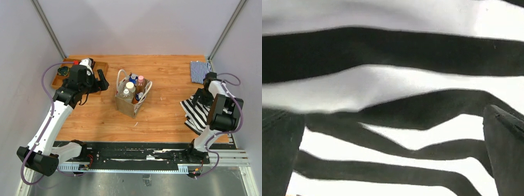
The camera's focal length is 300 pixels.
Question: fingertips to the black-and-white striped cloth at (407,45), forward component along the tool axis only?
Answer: I'd say 1.4 centimetres.

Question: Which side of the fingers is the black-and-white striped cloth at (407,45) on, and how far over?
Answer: 0.8 centimetres right, roughly.

